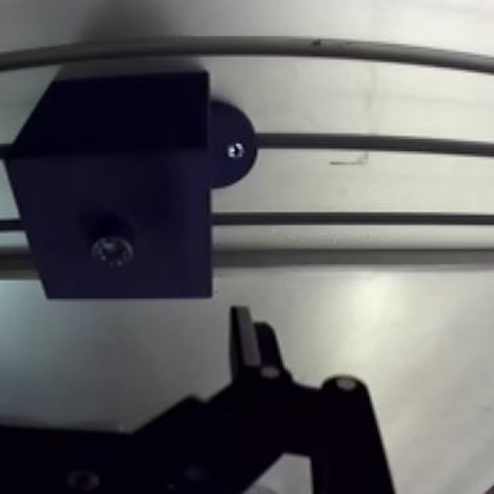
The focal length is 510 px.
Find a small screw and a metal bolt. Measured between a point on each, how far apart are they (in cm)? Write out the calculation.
Small screw: at (235, 147), depth ≈ 23.3 cm
Metal bolt: at (111, 248), depth ≈ 19.2 cm
Gap in the image plane ≈ 7.1 cm
Depth gap = 23.3 − 19.2 = 4.1 cm
Total distance = √(gap in the image plane² + depth gap²) = √(7.1² + 4.1²) = 8.2 cm
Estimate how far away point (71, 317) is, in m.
0.322
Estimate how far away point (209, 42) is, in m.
0.214
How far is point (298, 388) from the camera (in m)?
0.122
